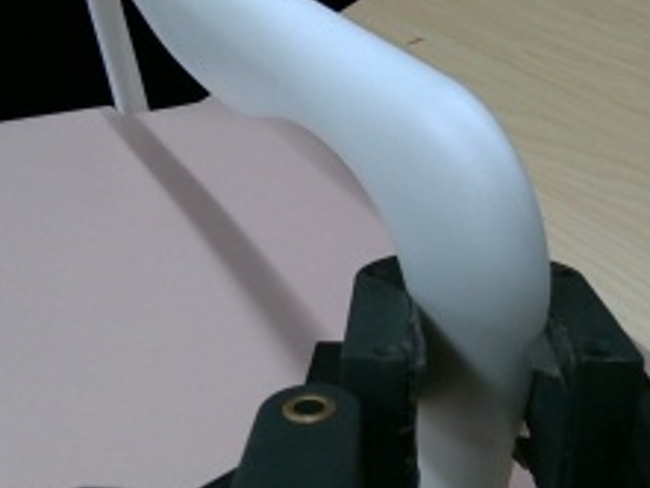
camera range to the point at x=319, y=386: 72mm
farther object (the point at x=451, y=221 | the point at x=610, y=30): the point at x=610, y=30
Euclidean distance the point at x=319, y=386 to the point at x=451, y=221: 26mm
the point at x=542, y=374 compared to the point at x=548, y=169, nearer: the point at x=542, y=374
the point at x=566, y=395 range from camera: 72mm
distance from camera to the point at x=525, y=354: 83mm
est. distance the point at x=525, y=354 to the point at x=542, y=374: 4mm
